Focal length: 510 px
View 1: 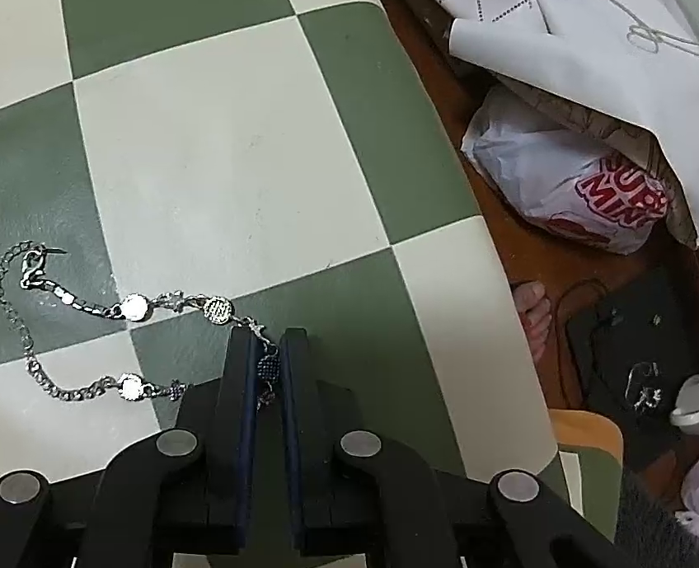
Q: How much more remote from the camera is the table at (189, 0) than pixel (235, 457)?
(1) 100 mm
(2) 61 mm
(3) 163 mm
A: (2) 61 mm
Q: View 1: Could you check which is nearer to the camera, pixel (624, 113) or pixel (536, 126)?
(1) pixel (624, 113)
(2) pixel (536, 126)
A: (1) pixel (624, 113)
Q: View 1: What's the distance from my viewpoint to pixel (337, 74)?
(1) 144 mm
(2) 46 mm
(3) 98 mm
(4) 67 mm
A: (1) 144 mm
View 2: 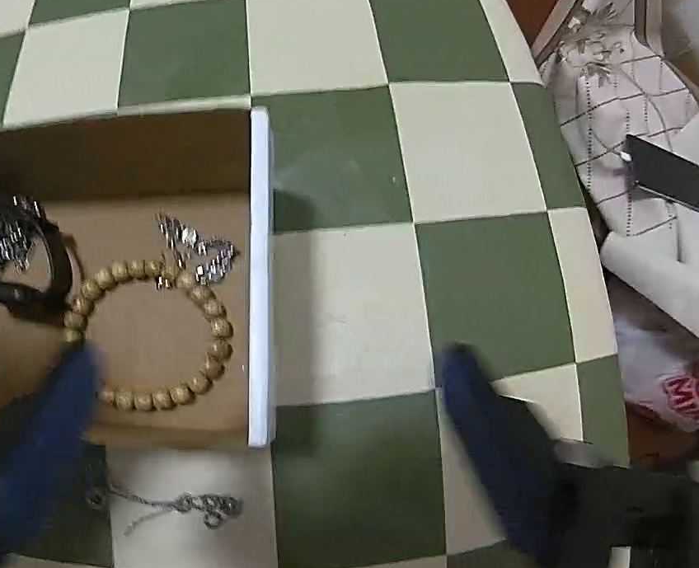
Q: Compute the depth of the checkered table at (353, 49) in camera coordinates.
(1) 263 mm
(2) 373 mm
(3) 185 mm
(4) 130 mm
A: (1) 263 mm
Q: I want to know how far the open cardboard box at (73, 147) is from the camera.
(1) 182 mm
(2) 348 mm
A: (1) 182 mm
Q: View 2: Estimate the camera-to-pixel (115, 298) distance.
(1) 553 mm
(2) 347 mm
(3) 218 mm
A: (3) 218 mm
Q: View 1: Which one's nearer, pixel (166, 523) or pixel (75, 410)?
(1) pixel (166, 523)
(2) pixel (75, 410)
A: (1) pixel (166, 523)
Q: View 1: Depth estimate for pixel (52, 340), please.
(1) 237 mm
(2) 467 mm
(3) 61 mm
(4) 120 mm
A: (4) 120 mm
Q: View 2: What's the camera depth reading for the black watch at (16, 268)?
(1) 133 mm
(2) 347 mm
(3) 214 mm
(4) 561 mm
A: (3) 214 mm
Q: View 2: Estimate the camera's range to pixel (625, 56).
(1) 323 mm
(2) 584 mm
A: (2) 584 mm
